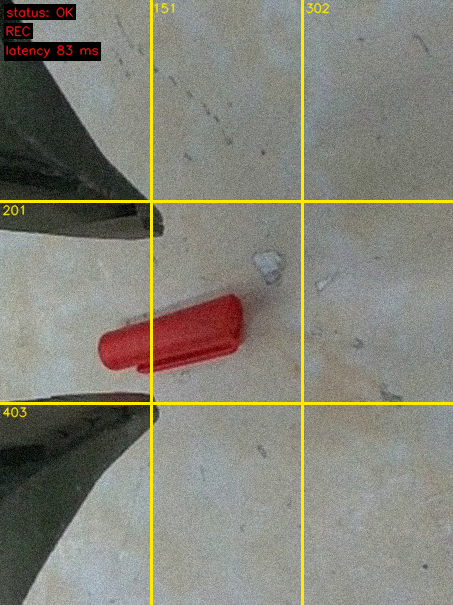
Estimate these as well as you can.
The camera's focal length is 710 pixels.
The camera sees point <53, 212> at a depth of 4.4 inches.
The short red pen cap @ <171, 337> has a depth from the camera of 7.2 inches.
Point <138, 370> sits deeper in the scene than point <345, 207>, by 1.1 inches.
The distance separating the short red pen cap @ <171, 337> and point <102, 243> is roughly 1.4 inches.
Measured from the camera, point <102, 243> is 7.8 inches away.
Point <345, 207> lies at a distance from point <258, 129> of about 1.2 inches.
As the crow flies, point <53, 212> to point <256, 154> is 3.0 inches.
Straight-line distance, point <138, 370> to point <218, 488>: 1.5 inches.
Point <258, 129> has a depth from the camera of 6.9 inches.
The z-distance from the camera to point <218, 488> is 7.5 inches.
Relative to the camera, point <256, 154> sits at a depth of 6.9 inches.
